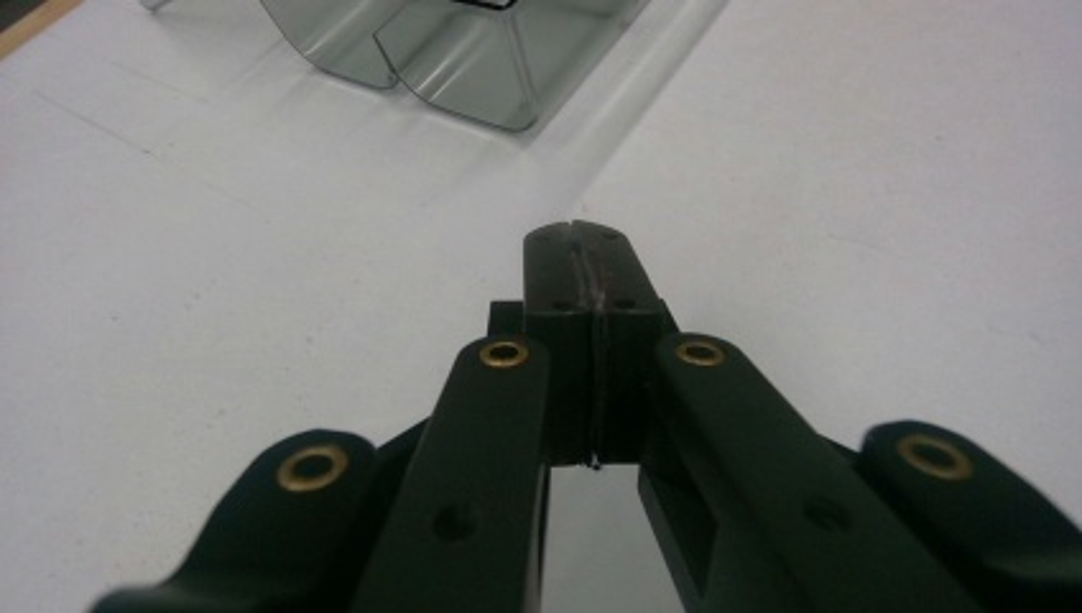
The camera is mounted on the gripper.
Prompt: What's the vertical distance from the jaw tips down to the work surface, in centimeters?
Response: about 3.0cm

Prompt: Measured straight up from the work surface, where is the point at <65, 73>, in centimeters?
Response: about 0.0cm

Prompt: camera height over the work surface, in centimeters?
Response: about 11.9cm

